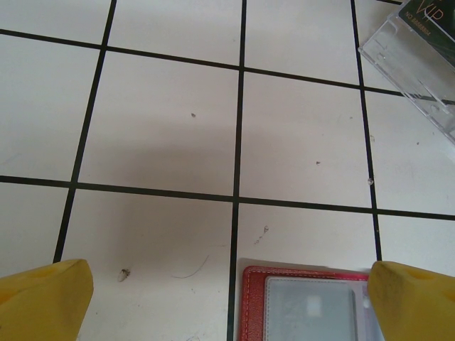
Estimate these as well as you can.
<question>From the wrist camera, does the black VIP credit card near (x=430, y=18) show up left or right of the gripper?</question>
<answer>Right.</answer>
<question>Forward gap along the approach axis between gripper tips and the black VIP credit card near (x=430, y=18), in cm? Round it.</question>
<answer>17 cm more.</answer>
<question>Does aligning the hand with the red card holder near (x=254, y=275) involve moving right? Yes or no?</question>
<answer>yes</answer>
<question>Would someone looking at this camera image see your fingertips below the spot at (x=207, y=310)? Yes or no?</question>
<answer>No.</answer>
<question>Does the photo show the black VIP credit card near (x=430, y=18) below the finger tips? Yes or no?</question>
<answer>No.</answer>
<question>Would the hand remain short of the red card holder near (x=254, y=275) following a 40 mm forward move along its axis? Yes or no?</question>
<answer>yes</answer>
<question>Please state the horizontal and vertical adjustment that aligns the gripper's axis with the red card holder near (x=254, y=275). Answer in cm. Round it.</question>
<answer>You'd move 2 cm to the right and 6 cm down.</answer>
